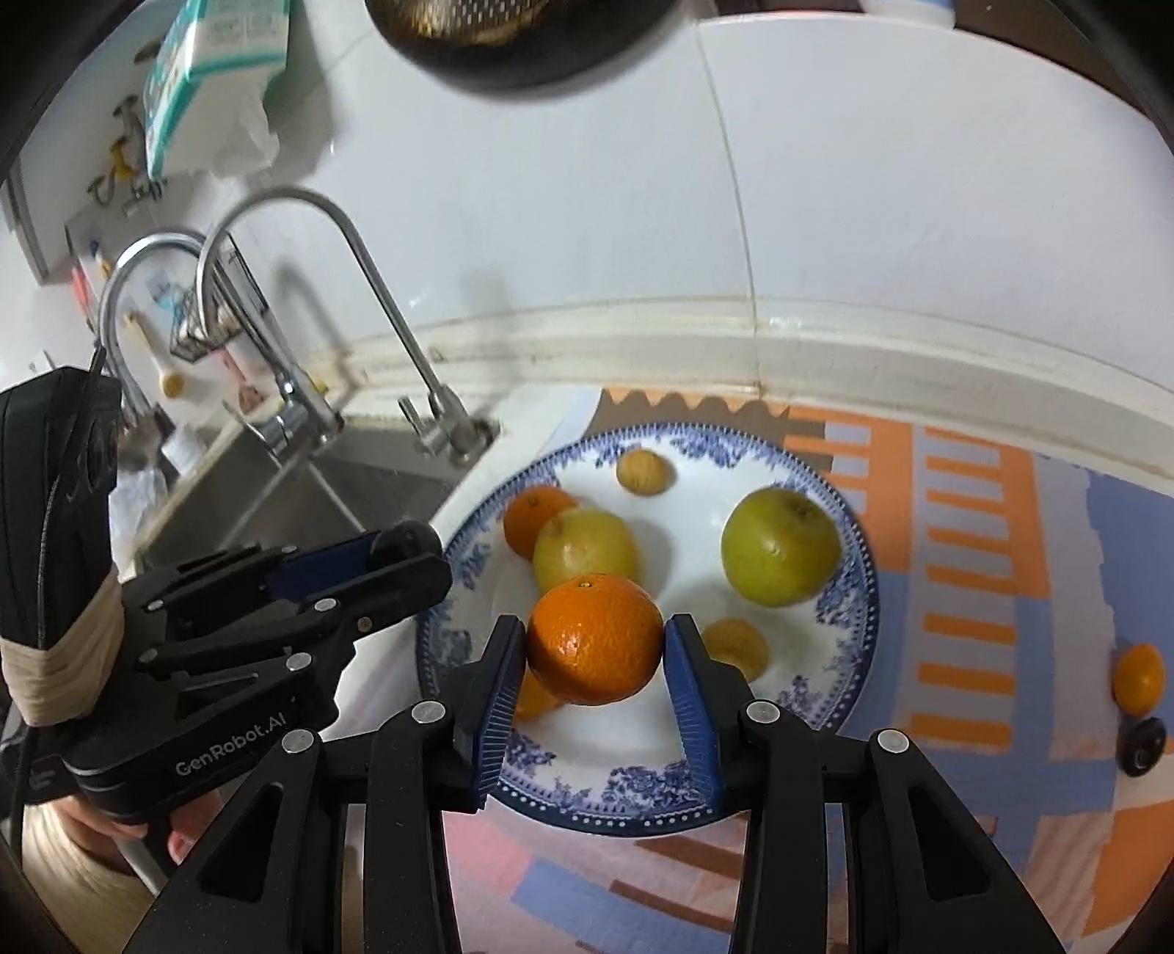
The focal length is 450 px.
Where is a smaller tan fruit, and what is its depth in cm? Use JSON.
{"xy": [642, 472], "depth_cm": 23.8}
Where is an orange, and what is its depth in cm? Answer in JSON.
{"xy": [596, 630], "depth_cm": 11.3}
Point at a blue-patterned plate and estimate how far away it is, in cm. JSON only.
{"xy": [605, 770], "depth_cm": 15.0}
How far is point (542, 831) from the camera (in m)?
0.144
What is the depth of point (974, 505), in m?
0.177
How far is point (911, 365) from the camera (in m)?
0.216
